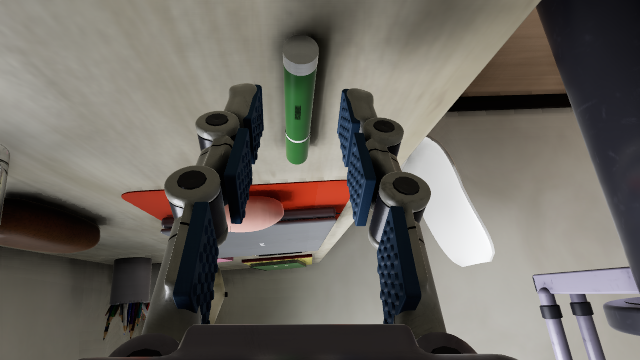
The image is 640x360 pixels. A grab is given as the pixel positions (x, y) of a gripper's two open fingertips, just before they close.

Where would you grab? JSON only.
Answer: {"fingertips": [[266, 110], [327, 108]]}

